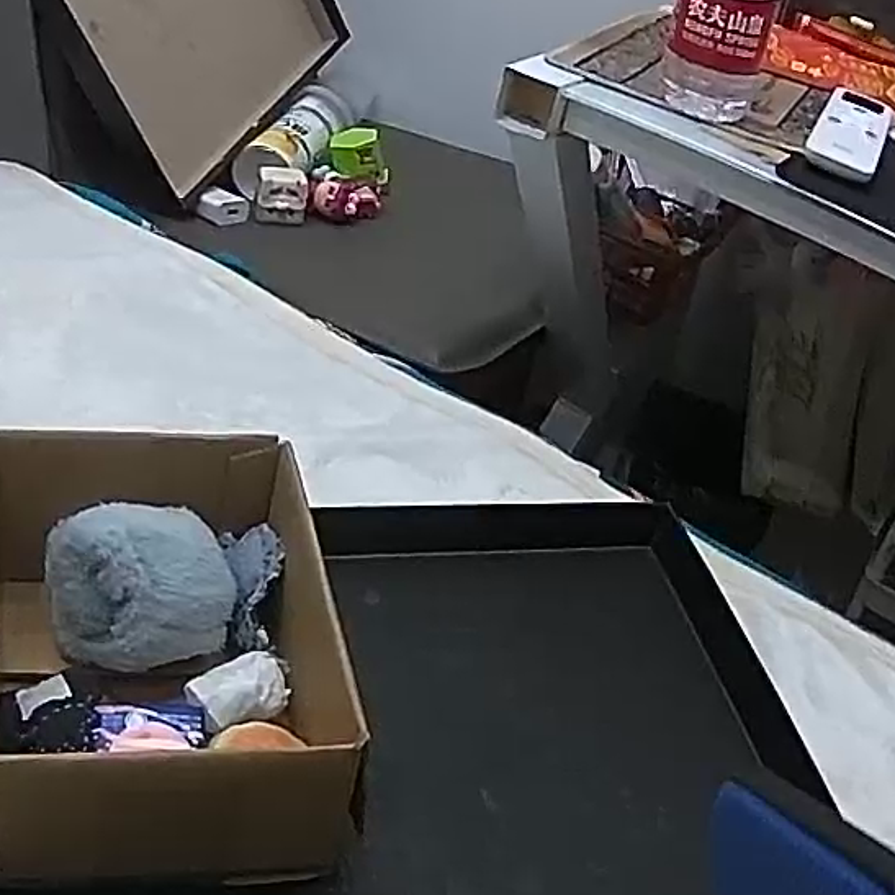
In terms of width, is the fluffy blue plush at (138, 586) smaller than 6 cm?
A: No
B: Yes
A
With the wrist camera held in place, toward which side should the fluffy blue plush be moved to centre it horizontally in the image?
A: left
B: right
B
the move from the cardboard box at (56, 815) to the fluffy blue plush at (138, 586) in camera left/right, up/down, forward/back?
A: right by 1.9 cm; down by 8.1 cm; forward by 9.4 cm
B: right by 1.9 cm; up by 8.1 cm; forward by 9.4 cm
B
